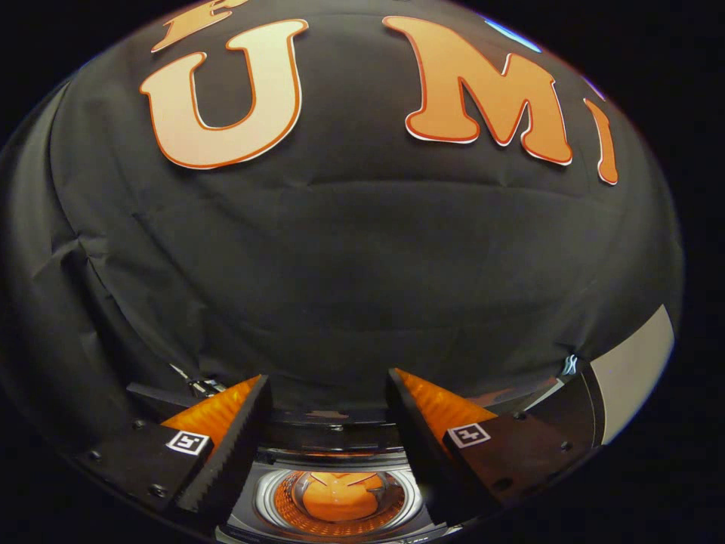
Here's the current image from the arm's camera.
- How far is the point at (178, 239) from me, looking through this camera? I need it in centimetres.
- 41.6 centimetres
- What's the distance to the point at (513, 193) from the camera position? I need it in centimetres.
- 39.2 centimetres
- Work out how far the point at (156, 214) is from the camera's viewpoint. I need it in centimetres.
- 37.4 centimetres
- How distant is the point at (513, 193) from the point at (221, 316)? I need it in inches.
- 30.1 inches
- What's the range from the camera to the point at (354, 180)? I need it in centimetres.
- 38.0 centimetres
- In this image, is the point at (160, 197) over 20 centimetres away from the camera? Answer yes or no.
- yes
